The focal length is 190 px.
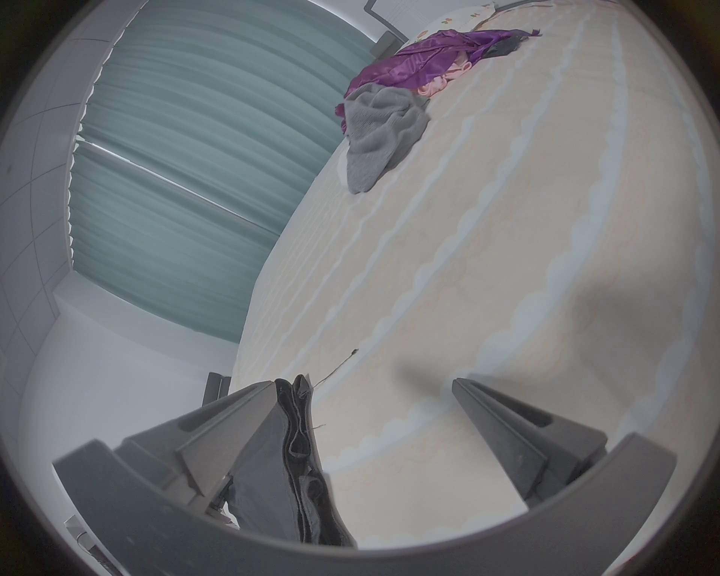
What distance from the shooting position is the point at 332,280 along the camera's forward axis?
281mm

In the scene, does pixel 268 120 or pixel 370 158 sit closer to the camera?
pixel 370 158

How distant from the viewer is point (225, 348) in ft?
6.897

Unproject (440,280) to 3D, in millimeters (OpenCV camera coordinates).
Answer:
(59, -6, 135)

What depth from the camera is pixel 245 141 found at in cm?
104.6

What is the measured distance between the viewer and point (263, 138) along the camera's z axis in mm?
1072

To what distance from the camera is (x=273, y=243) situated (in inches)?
62.33

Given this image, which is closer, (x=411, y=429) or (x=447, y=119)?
(x=411, y=429)

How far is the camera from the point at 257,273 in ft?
5.617

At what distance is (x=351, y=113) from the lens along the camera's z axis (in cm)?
24.9

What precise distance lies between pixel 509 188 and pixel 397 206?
0.128m

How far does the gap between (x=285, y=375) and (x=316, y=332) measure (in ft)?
0.346

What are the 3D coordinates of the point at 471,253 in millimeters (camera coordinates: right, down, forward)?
(77, -24, 122)

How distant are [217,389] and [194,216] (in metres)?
1.802

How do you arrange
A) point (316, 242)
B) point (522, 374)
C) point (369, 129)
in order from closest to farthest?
point (522, 374), point (369, 129), point (316, 242)

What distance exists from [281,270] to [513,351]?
0.673 meters

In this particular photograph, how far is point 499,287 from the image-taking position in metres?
0.099

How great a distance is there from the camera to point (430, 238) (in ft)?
0.518

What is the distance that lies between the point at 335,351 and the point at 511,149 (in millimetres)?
257

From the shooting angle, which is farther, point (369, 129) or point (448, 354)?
point (369, 129)

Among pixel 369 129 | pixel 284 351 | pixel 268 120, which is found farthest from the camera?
pixel 268 120

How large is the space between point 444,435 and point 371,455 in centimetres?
6.4

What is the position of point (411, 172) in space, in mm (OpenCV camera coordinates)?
(66, -148, 221)
